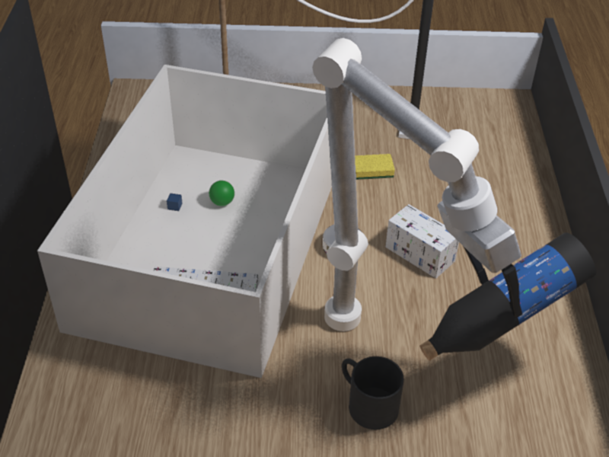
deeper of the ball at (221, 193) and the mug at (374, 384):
ball
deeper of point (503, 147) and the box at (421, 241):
point (503, 147)
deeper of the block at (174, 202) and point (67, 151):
point (67, 151)
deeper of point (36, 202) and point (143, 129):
point (36, 202)
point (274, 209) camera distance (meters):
1.93
